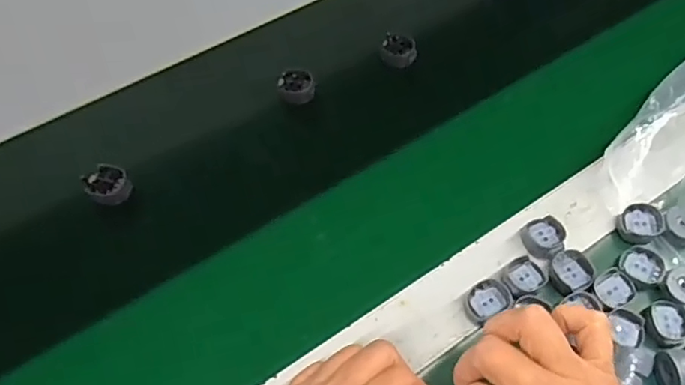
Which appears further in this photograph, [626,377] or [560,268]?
[560,268]

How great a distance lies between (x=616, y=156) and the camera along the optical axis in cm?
41.1

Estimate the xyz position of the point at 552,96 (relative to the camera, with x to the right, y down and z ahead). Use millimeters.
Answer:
(184, -83, 500)

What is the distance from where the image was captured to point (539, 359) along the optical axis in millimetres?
281

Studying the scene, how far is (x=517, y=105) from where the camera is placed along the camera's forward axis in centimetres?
49.4

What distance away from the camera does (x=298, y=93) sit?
1.533 ft

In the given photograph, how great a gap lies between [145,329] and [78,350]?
0.04 m

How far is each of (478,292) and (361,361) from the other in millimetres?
97

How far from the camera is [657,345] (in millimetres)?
347

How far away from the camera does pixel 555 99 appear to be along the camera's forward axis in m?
0.50

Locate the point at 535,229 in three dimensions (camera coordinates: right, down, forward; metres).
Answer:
(0.132, 0.025, 0.387)

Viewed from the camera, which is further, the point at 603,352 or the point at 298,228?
the point at 298,228

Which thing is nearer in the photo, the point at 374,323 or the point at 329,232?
the point at 374,323

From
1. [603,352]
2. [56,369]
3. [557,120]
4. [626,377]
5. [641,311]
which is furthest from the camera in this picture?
[557,120]

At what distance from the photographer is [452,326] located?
0.36 metres

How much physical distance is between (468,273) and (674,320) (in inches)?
5.31

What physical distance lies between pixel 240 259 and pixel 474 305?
0.16 metres

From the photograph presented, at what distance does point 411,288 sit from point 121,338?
0.633 feet

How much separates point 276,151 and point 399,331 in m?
0.41

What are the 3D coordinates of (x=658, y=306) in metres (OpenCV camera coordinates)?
(0.206, 0.074, 0.360)

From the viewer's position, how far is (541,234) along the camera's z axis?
385 mm

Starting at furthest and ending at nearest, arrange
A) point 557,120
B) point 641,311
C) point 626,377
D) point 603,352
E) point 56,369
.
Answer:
point 557,120 > point 56,369 > point 641,311 > point 626,377 > point 603,352

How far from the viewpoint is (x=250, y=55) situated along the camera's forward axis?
2.310 ft
